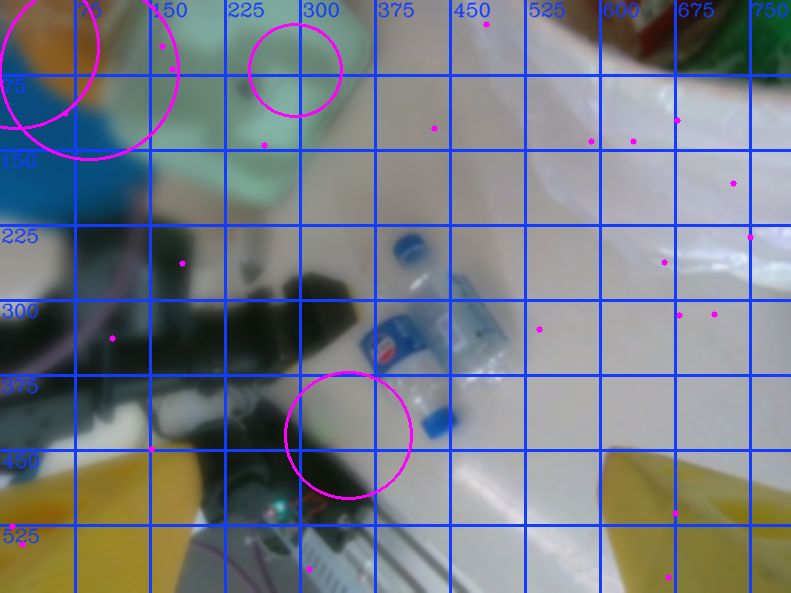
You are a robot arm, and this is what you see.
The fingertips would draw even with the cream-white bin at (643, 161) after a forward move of 7.3 cm.
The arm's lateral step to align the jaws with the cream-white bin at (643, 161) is 7.0 cm to the right.
